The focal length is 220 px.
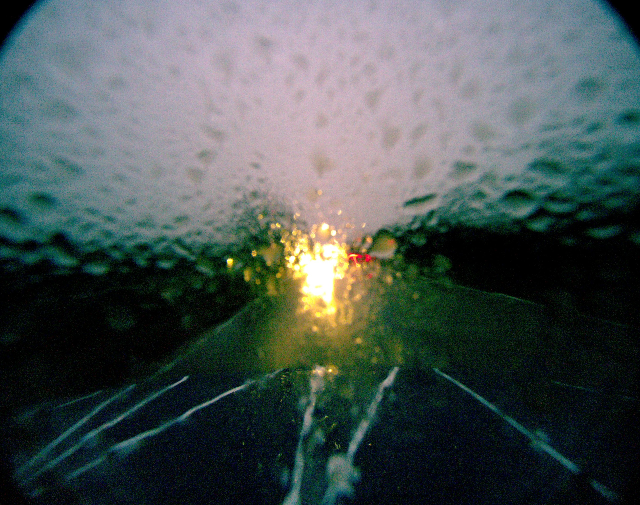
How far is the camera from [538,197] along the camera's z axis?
11.1 m

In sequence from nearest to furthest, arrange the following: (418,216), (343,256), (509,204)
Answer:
(509,204) < (418,216) < (343,256)

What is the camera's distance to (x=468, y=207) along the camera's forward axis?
2012cm

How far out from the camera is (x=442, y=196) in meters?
23.3

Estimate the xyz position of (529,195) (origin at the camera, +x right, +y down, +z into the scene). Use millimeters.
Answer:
(11272, -3215, 12199)

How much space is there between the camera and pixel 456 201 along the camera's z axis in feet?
66.9

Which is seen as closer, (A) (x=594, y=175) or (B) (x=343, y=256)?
(A) (x=594, y=175)

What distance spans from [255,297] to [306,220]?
40.9 metres

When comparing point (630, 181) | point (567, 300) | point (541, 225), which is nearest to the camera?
point (567, 300)

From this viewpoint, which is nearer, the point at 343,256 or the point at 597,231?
the point at 597,231

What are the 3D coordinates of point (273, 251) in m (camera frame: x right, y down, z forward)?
(-7.64, -0.53, 35.77)

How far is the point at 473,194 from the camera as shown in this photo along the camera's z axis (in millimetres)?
18378

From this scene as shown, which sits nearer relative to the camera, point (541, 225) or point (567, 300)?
point (567, 300)

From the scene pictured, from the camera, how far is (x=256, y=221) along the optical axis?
950 inches

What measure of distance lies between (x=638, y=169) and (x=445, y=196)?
11894 mm

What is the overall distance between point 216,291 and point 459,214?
21001mm

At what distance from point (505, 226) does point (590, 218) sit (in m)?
5.18

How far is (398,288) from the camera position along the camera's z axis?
31.9 ft

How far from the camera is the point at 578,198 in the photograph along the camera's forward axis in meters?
9.65

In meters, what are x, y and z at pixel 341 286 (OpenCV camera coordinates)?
(0.94, 1.49, 10.64)

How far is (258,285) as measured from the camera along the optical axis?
39.8 ft

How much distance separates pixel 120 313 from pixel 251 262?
1448 cm

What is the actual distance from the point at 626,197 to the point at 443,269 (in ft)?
31.0
